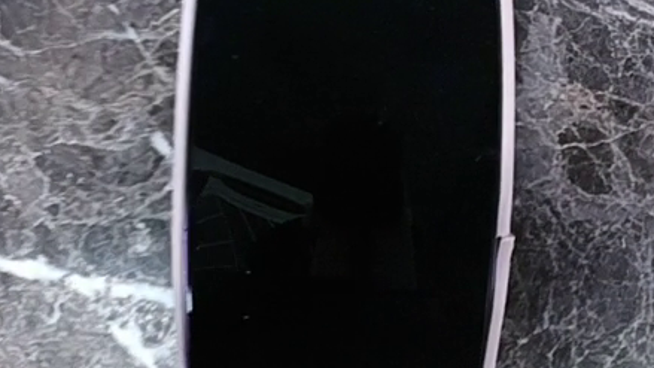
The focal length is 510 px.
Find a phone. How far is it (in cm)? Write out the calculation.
Pixel: (344, 116)
Opposite edges: (176, 154), (512, 160)
Apparent size = √((512 - 176)² + (160 - 154)²) = 336 px
Real size ≈ 7.5 cm
Distance = focal length · real size / apparent size = 510 · 7.5 / 336 = 11.4 cm
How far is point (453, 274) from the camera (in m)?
0.11
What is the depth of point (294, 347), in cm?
11.2
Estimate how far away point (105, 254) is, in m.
0.13
